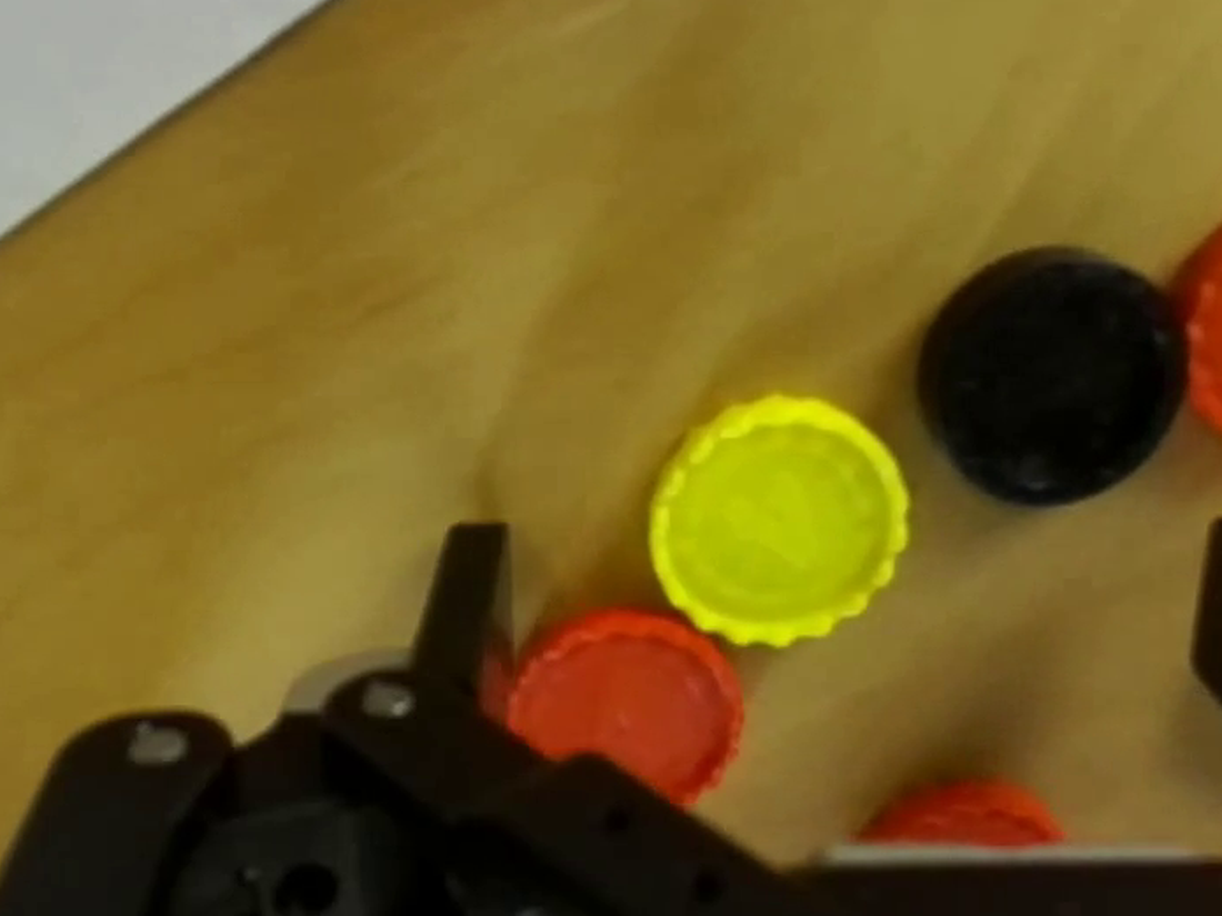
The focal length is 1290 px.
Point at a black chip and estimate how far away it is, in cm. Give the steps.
Position in the image: (1055, 336)
Opposite edges: (959, 468), (1148, 279)
Apparent size = √((1148 - 959)² + (468 - 279)²) = 267 px
Real size ≈ 3.1 cm
Distance = focal length × real size / apparent size = 1290 × 3.1 / 267 = 15.0 cm
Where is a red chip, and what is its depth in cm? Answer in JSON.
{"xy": [625, 691], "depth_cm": 16.8}
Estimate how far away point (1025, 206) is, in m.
0.154
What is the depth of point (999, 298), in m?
0.151
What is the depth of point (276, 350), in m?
0.147
